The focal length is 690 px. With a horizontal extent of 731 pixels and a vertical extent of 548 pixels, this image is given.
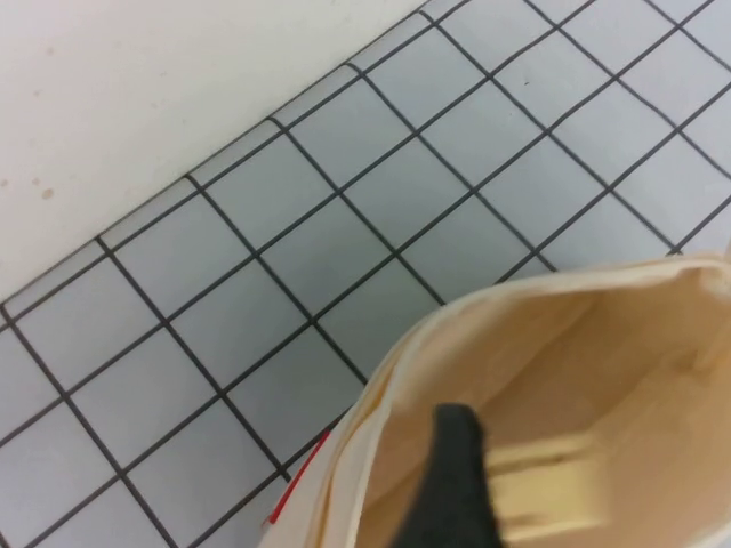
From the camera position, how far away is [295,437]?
1.027 ft

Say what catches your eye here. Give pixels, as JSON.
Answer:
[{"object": "eraser", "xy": [548, 491]}]

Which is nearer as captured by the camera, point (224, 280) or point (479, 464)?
point (479, 464)

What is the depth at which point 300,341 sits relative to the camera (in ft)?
1.079

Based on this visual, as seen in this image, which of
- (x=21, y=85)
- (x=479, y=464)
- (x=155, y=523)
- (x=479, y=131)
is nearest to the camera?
(x=479, y=464)

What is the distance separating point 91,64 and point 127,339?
5.07 inches

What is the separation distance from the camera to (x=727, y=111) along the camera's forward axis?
0.398 metres

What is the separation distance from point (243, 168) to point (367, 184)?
2.54 inches

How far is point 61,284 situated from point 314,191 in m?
0.130

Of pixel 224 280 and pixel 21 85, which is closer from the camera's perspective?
pixel 21 85

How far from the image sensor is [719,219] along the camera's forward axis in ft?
1.222

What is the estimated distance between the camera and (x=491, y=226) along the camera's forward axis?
35.8cm

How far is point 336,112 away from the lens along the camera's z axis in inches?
14.78

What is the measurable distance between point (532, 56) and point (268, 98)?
0.533 feet

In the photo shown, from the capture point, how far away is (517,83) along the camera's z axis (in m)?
0.399

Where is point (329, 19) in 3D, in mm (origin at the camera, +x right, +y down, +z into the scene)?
(-15, -125, 330)

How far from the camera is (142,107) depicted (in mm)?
275

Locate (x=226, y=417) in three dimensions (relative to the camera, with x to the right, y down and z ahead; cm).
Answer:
(-6.0, 6.0, 30.6)
